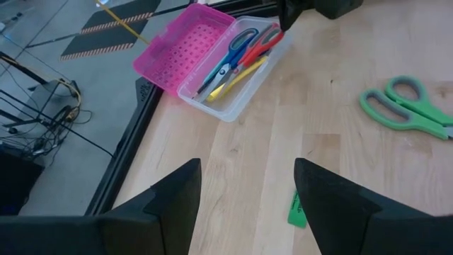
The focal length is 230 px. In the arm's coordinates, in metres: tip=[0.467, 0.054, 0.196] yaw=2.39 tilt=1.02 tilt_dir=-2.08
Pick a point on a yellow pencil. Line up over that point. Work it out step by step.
Yellow pencil: pixel (237, 76)
Spot straight below the gripper: (300, 242)
Offset right in the image ≈ -0.059 m
Offset up in the image ≈ 0.269 m
Image right, in the arm's axes = (cos(yaw), sin(yaw)) = (cos(2.39), sin(2.39)) = (-0.731, 0.683)
Image up, in the arm's axes = (-sin(yaw), cos(yaw)) = (-0.683, -0.731)
Move = offset right × image right + offset up × image up = -0.059 × (-0.731, 0.683) + 0.269 × (-0.683, -0.731) = (-0.141, -0.237) m
Target = tip + move = (0.467, 0.054) + (-0.141, -0.237) = (0.326, -0.183) m
Length of the move = √((-0.141)² + (-0.237)²) = 0.276 m
Lined up before moving (within 0.02 m)? 0.276 ≥ 0.02, so no
